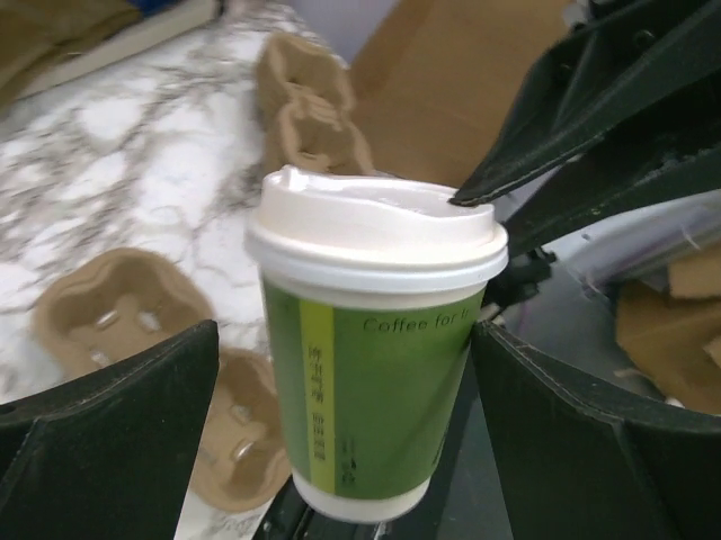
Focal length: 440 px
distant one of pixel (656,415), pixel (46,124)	Pixel (46,124)
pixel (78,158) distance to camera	38.7 centimeters
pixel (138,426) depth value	9.5 centimeters
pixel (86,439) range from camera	7.7 centimeters
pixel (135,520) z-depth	9.4 centimeters
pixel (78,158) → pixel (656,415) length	45.5 centimeters
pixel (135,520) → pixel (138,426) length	2.0 centimeters
